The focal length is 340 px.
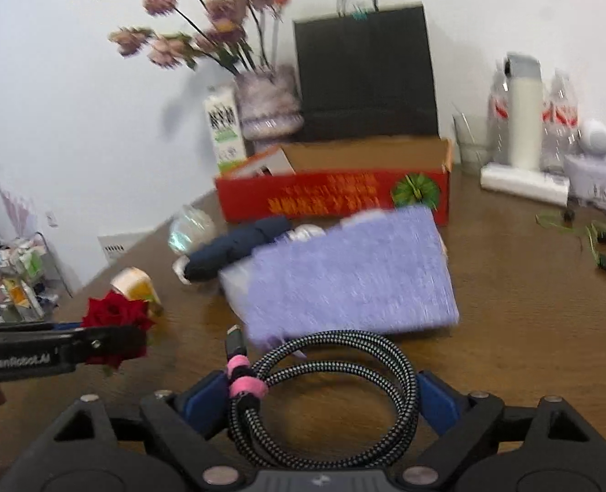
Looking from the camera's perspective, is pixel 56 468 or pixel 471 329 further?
pixel 471 329

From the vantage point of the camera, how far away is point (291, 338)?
21.6cm

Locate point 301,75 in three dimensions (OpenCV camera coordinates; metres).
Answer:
(-0.007, -0.335, 0.603)

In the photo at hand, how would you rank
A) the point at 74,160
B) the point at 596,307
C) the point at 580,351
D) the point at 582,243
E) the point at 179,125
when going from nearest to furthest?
1. the point at 580,351
2. the point at 596,307
3. the point at 582,243
4. the point at 179,125
5. the point at 74,160

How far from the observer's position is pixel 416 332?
237 mm

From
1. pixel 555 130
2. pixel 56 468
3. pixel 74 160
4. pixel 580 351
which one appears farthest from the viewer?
pixel 74 160

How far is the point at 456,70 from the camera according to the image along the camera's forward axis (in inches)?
22.86

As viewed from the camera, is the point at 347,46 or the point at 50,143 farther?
the point at 50,143

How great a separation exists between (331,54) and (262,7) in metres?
0.159

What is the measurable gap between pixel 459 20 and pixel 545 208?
42.7 cm

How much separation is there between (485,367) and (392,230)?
0.120 metres

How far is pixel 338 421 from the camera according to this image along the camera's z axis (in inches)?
7.13

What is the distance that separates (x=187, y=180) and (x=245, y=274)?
782 millimetres

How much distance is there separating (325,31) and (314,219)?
0.388 meters

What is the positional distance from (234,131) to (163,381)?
0.607 m

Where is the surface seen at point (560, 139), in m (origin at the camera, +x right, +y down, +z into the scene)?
(0.507, -0.239, 0.516)

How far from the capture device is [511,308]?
0.239 m

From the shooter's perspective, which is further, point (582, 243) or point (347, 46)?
point (347, 46)

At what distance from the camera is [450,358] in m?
0.208

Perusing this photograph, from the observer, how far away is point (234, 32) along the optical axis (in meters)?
0.526

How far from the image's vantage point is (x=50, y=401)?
0.739 feet

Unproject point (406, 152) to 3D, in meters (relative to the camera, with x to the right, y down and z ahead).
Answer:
(0.183, -0.173, 0.580)

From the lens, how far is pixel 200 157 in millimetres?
904
